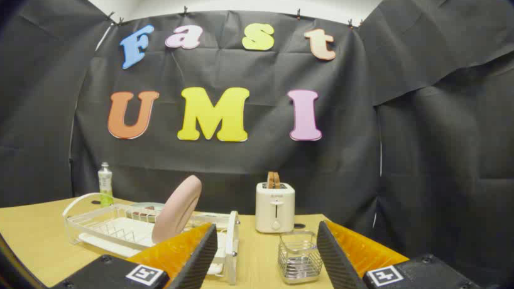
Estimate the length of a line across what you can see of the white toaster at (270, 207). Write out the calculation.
True size ≈ 12.0 cm
Opposite edges: (256, 207), (294, 208)
Apparent size = √((294 − 256)² + (208 − 207)²) = 38 px
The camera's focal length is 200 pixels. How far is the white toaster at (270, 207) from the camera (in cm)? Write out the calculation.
Distance from the camera = focal length × true size / apparent size = 200 × 12.0 / 38 = 63.2 cm
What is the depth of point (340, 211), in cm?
96.2
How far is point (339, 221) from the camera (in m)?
0.95
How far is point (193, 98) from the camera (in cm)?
93.6
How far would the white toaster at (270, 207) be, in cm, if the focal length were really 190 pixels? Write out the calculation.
Distance from the camera = focal length × true size / apparent size = 190 × 12.0 / 38 = 60.0 cm
